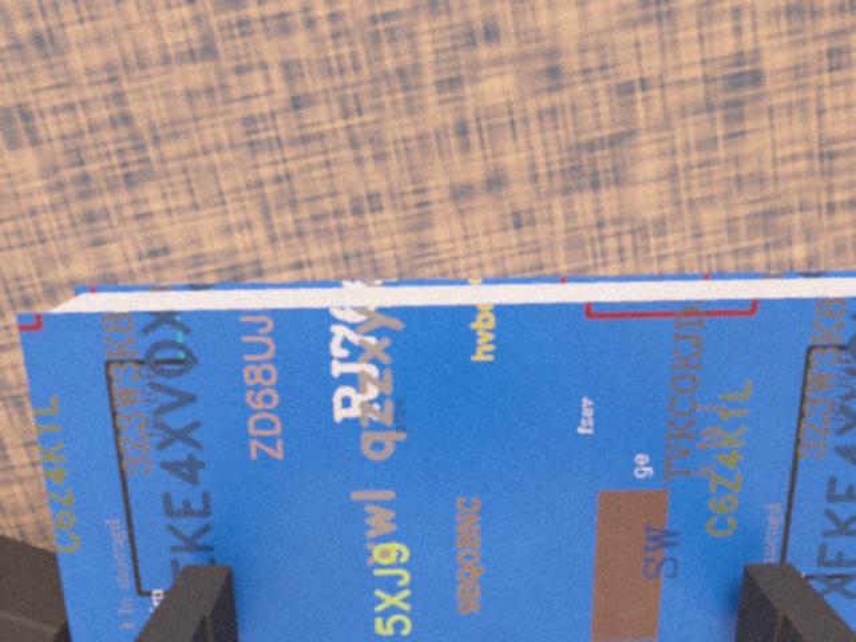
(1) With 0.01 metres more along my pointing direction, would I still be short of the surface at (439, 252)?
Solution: yes
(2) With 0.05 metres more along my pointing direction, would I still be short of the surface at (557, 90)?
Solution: no
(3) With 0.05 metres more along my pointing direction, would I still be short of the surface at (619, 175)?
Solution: no
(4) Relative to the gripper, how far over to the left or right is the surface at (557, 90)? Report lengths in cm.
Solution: Something like 1.4 centimetres to the right.
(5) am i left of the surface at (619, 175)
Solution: yes
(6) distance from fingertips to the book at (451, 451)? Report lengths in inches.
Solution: About 1.3 inches.
